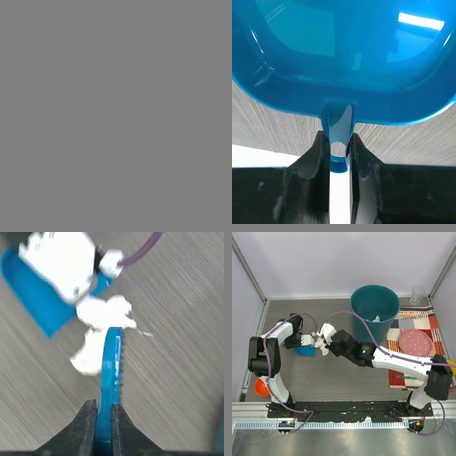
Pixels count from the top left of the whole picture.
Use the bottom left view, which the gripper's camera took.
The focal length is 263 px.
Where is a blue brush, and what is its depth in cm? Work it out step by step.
Position in the image: (110, 374)
Edges: (99, 393), (119, 395)
Apparent span = sqrt((119 - 99)**2 + (395 - 393)**2) = 20 px
True span ~ 1.2 cm
Depth = focal length * true span / apparent span = 263 * 1.2 / 20 = 15.8 cm
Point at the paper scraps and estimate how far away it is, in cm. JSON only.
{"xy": [88, 356], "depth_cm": 35.5}
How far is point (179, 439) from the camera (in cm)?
36.4
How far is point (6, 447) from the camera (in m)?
0.316
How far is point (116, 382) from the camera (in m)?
0.157
